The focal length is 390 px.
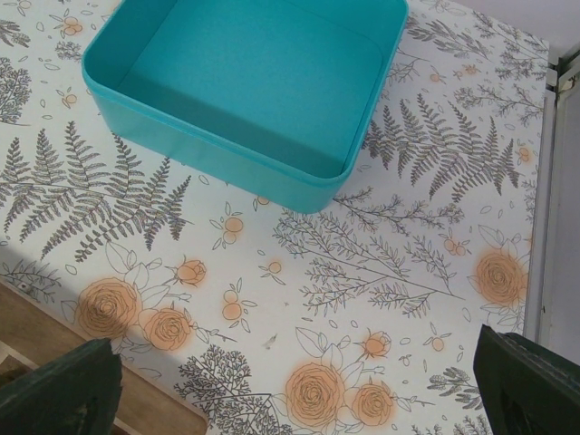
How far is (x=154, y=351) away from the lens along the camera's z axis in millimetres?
249

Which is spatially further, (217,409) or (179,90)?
(179,90)

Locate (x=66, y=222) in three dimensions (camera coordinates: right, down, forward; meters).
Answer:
(-0.151, 0.003, 0.265)

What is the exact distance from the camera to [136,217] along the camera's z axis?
27.4 centimetres

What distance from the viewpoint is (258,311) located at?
0.267 metres

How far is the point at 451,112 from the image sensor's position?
34.9 cm

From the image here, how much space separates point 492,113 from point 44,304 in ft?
1.282

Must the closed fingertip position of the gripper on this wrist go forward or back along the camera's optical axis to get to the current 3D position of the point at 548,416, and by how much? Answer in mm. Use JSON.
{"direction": "back", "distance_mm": 25}

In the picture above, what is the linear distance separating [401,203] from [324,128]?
87 millimetres

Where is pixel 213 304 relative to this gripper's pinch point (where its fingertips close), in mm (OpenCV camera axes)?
(-56, 24, 169)

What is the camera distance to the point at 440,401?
0.268m

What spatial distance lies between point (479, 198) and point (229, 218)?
209 mm

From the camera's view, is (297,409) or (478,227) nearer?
(297,409)

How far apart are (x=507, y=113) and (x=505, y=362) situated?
34.2 cm

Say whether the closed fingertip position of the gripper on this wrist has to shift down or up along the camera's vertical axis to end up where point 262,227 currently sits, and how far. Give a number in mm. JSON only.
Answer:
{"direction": "up", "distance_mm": 27}

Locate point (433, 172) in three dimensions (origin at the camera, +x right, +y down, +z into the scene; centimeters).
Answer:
(12.1, -3.8, 32.5)

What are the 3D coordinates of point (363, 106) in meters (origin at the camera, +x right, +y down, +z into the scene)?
(0.063, -0.095, 0.332)

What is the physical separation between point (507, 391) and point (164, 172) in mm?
257

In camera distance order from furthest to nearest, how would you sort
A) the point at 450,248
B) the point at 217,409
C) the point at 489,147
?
the point at 489,147, the point at 450,248, the point at 217,409

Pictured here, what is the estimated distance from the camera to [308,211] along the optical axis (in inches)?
11.42

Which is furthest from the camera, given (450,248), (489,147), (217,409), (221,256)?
(489,147)

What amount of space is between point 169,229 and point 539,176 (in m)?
0.324

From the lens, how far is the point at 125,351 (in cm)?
24.6

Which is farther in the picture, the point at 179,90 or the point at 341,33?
the point at 341,33

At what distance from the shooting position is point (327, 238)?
0.292 metres

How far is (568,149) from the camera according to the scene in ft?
1.274

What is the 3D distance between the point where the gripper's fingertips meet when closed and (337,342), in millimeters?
184
